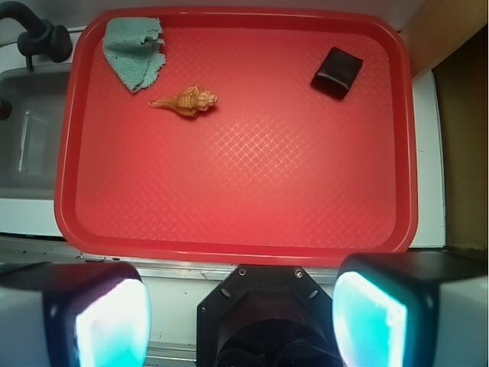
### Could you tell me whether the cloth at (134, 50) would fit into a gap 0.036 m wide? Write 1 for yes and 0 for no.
0

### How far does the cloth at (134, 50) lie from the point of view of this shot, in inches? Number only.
11.9

